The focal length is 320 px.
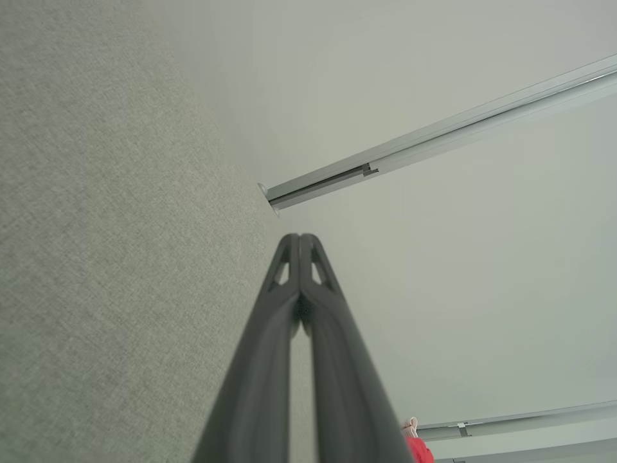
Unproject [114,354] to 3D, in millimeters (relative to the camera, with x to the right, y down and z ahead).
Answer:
(-107, 68, 174)

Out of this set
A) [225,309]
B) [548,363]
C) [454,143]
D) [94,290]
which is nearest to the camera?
[94,290]

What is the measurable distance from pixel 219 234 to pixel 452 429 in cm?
131.5

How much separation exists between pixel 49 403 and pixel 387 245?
0.757 meters

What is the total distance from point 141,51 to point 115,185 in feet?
0.542

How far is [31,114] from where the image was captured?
0.169m

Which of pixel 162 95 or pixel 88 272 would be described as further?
pixel 162 95

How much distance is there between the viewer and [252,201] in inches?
15.73

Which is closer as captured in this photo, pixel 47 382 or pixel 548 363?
pixel 47 382

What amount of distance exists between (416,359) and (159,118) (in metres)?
1.025

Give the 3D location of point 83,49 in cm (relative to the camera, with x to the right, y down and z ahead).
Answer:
(-16.5, -13.4, 22.0)

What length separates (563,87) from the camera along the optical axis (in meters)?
0.583

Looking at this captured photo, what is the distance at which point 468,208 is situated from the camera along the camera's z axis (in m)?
0.742

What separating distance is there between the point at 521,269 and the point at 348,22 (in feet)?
2.362

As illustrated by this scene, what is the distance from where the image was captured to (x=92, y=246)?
0.592ft

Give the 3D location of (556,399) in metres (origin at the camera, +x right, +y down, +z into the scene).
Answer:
(0.824, 0.561, 1.033)

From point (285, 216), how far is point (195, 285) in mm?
580

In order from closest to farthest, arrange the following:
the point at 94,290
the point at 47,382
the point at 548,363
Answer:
the point at 47,382 → the point at 94,290 → the point at 548,363

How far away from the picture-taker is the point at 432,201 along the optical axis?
0.744 m

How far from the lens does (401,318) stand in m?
0.947

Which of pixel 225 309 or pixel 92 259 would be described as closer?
pixel 92 259

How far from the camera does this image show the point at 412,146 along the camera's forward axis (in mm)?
684

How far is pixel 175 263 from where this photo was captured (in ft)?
0.768
